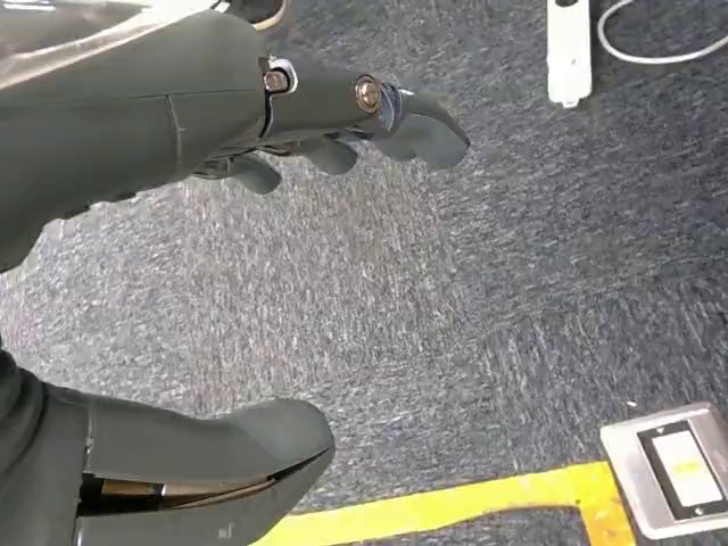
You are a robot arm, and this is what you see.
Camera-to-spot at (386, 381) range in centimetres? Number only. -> 67.8
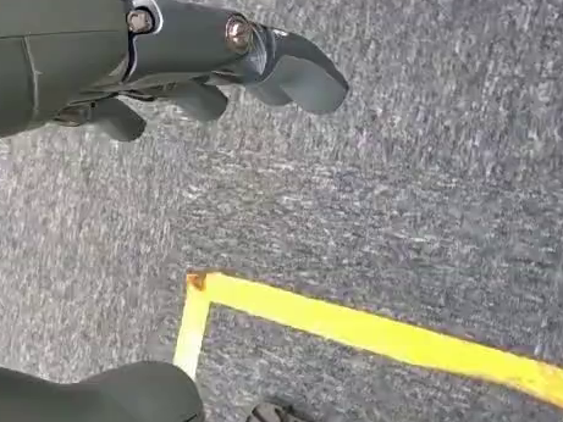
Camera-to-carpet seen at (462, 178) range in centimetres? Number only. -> 60.4
